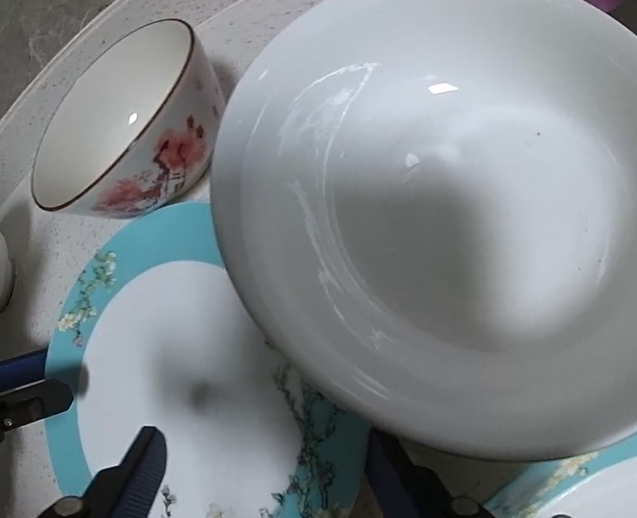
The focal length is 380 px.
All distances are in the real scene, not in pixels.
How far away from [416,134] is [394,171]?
0.069ft

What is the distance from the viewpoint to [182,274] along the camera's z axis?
0.564ft

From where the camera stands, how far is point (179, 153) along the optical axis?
0.149 m

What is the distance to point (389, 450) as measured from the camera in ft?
0.291

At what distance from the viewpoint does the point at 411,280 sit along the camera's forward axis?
137 millimetres

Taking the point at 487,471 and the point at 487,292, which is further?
the point at 487,292

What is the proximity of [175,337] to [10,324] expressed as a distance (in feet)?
0.658

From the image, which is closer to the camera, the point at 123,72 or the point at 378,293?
the point at 378,293

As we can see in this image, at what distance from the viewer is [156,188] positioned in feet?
0.510

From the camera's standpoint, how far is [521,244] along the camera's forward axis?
0.419ft

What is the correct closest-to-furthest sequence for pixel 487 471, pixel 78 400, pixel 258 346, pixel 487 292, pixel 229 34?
pixel 487 471 → pixel 487 292 → pixel 258 346 → pixel 78 400 → pixel 229 34

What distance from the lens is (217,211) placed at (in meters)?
0.099

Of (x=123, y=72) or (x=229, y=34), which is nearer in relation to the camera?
(x=123, y=72)

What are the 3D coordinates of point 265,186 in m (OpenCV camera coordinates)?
(-0.016, -0.023, 0.114)

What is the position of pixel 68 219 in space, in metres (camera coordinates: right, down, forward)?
(-0.180, -0.038, 0.231)

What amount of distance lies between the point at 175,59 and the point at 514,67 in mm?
181

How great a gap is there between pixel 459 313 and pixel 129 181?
0.138 meters

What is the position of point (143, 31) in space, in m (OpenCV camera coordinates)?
(-0.086, -0.131, 0.162)

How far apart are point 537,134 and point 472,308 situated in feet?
0.279

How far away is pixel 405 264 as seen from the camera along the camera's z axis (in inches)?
5.48

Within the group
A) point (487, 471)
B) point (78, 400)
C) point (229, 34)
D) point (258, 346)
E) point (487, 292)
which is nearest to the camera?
point (487, 471)

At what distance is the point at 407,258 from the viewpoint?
14.0 centimetres

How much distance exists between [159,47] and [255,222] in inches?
5.87
